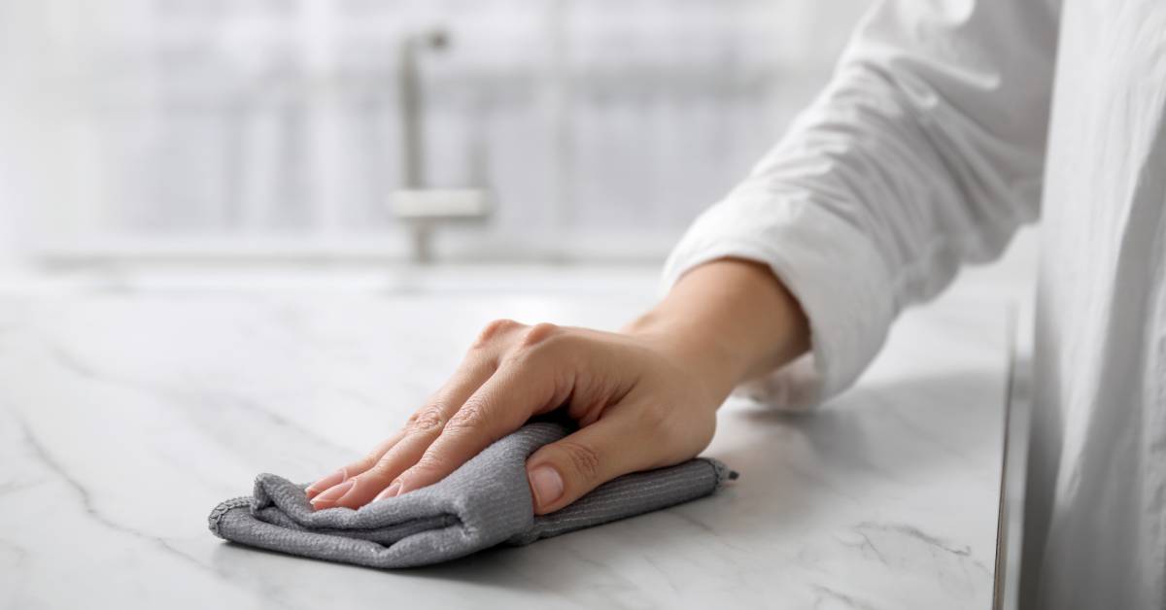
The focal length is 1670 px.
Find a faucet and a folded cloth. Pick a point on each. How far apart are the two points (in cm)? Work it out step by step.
Faucet: pixel (413, 160), depth ≈ 188.3 cm
Folded cloth: pixel (451, 511), depth ≈ 59.1 cm
Offset in the image plane ≈ 27.7 cm
Depth offset = 188.3 - 59.1 = 129.2 cm
Distance = √(offset in the image plane² + depth offset²) = √(27.7² + 129.2²) = 132.1 cm
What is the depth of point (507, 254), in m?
1.937
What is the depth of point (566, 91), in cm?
188.3
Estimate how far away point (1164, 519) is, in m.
0.671
